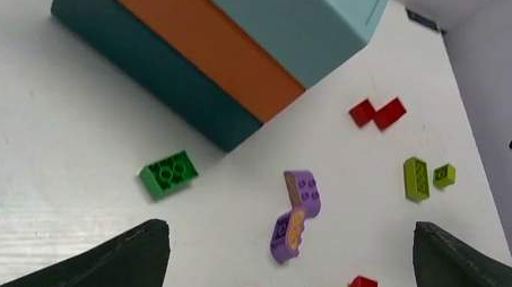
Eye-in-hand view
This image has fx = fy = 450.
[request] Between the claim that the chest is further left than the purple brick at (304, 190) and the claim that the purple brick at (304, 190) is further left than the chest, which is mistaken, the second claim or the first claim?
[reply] the second claim
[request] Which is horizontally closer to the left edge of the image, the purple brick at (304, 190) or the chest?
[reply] the chest
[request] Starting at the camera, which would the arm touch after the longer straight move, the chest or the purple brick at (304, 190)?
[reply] the purple brick
